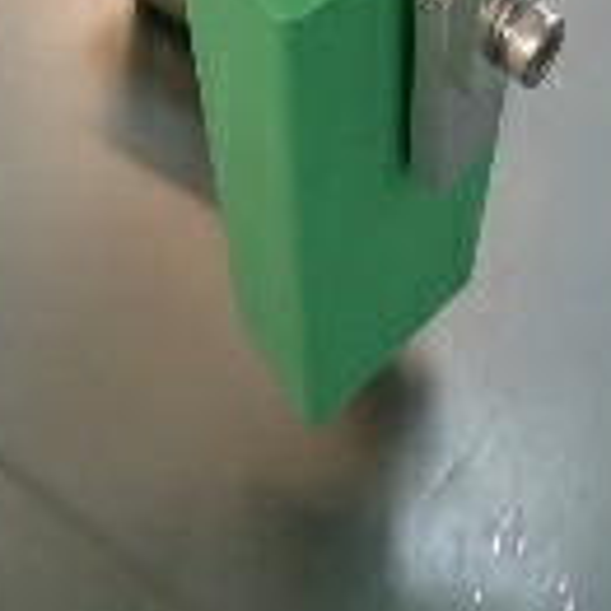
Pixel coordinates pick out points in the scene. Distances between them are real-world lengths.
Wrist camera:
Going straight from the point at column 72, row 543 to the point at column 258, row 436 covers 6cm.
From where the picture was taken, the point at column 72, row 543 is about 19cm away.
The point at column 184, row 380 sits 23cm from the camera.
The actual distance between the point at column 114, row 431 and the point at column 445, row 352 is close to 10cm.
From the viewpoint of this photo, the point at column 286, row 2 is 12cm away.
